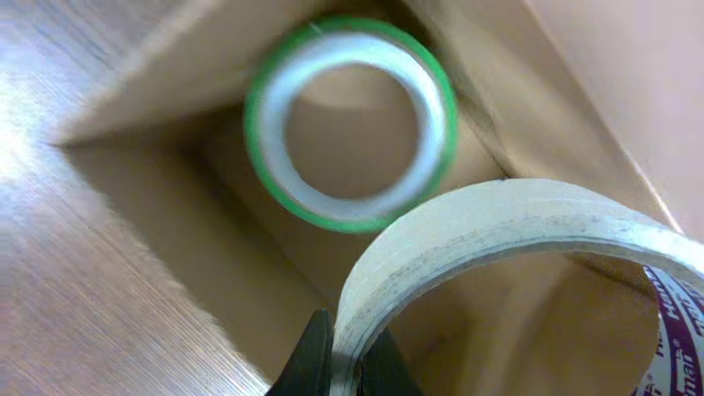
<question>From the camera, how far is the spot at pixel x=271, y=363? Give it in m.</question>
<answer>The spot at pixel x=271, y=363 lies at roughly 0.141 meters from the camera.</answer>
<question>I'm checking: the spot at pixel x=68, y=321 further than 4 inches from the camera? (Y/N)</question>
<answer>Y</answer>
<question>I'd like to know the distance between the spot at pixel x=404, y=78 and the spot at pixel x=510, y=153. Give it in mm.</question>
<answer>The vector from the spot at pixel x=404, y=78 to the spot at pixel x=510, y=153 has a length of 75 millimeters.</answer>
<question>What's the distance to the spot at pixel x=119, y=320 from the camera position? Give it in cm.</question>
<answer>The estimated depth of the spot at pixel x=119, y=320 from the camera is 21.7 centimeters.</answer>
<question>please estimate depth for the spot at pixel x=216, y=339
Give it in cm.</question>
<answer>The estimated depth of the spot at pixel x=216, y=339 from the camera is 21.9 centimeters.</answer>
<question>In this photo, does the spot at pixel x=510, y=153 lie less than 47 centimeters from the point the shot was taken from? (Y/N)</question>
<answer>Y</answer>
